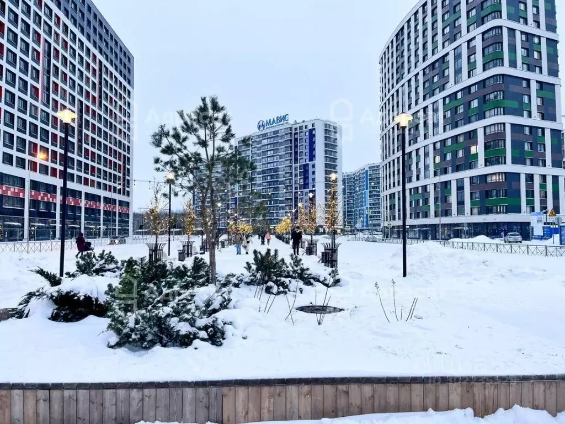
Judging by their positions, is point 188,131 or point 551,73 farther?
point 551,73

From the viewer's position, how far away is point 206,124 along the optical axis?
11438 millimetres

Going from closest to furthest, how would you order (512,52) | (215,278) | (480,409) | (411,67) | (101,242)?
(480,409)
(215,278)
(101,242)
(512,52)
(411,67)

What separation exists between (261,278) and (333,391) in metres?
6.79

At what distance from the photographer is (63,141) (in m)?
59.1

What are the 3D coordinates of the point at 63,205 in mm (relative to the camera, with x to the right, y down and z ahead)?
(-7148, -225, 11961)

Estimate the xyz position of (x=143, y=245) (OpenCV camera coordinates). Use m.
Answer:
(-16.36, 3.94, 43.16)

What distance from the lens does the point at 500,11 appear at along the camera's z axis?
5491 cm

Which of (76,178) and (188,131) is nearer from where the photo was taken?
(188,131)

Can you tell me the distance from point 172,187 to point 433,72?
65.7 metres

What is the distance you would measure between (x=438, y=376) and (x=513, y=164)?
59304 millimetres

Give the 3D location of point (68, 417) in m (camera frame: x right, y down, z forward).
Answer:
(-2.35, 2.25, 4.01)

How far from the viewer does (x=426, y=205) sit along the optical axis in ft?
216

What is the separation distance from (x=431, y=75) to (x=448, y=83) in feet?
16.1

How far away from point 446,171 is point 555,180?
1528 cm

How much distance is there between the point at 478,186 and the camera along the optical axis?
5619 cm

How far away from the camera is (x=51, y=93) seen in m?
54.5

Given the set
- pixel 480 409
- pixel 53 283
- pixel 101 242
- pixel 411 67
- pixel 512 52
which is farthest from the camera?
pixel 411 67

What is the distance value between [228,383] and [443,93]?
68.6 m

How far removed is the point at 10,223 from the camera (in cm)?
4266

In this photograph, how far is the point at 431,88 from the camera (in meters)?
65.9

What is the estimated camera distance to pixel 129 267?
268 inches
